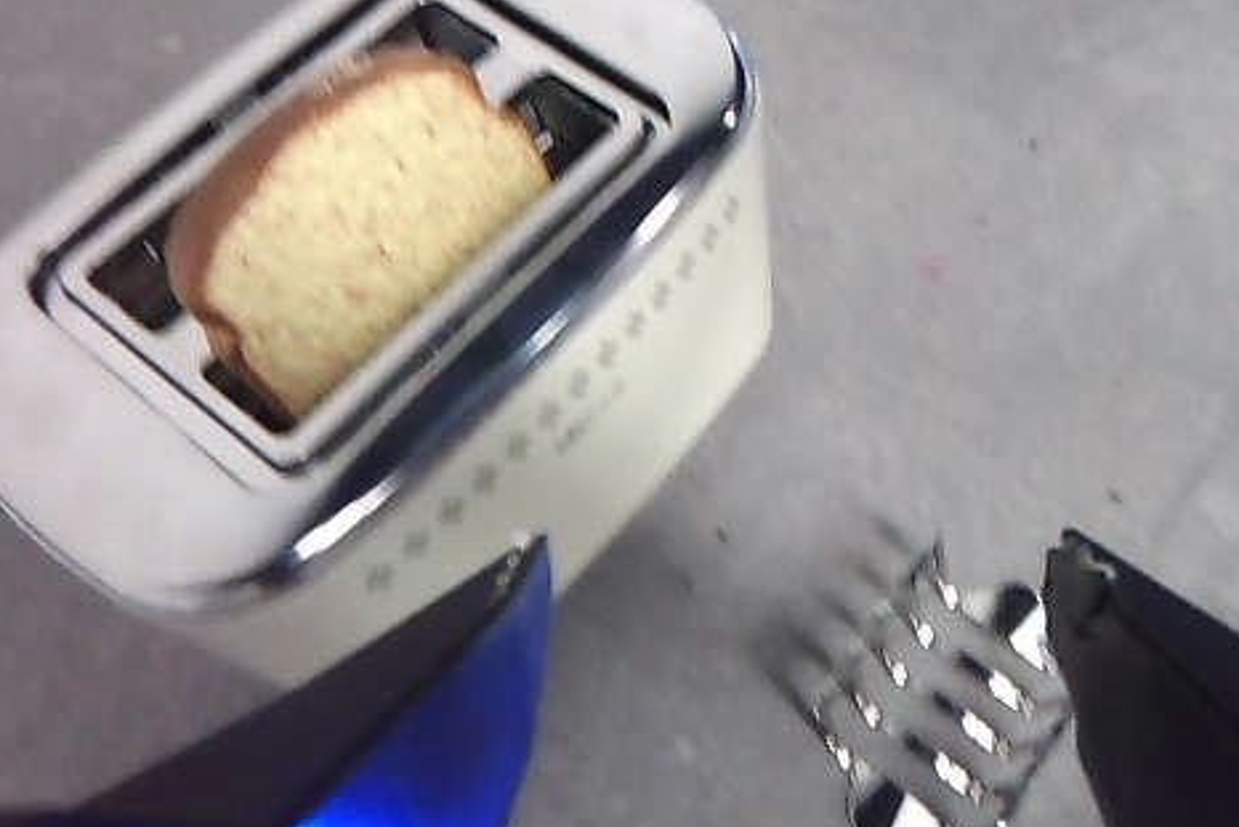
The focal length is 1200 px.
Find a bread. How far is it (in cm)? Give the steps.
Position in the image: (346, 208)
Edge pixels: (208, 339), (477, 84)
Apparent size = sqrt((477 - 208)**2 + (339 - 84)**2) = 371 px
Real size ~ 10.1 cm
Distance = focal length * real size / apparent size = 1200 * 10.1 / 371 = 32.7 cm
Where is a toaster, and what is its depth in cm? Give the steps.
Position in the image: (530, 408)
Edge pixels: (92, 581), (724, 26)
Apparent size = sqrt((724 - 92)**2 + (581 - 26)**2) = 841 px
Real size ~ 24.7 cm
Distance = focal length * real size / apparent size = 1200 * 24.7 / 841 = 35.2 cm
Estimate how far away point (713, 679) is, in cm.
47.7
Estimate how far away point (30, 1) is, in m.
0.647
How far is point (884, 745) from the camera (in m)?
0.462
